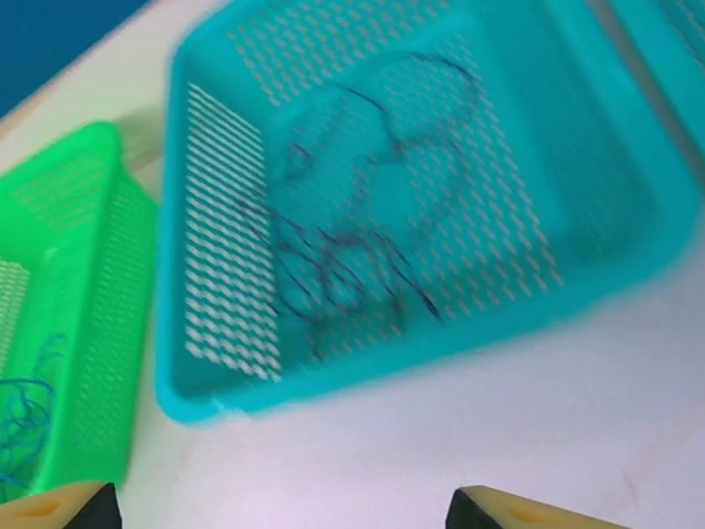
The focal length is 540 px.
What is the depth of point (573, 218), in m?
0.30
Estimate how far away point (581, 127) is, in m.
0.26
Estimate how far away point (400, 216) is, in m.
0.38
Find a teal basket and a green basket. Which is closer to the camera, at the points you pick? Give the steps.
Teal basket: at (412, 176), depth ≈ 38.9 cm
Green basket: at (49, 263), depth ≈ 62.8 cm
Depths: 38.9 < 62.8
Closer: teal basket
